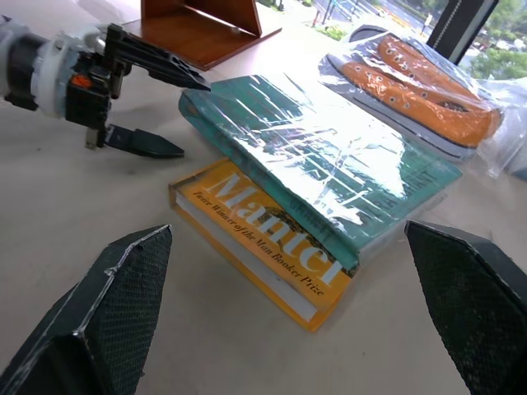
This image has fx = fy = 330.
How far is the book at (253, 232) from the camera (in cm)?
25.5
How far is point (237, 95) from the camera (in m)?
0.323
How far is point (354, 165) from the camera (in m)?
0.282
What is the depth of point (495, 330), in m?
0.063
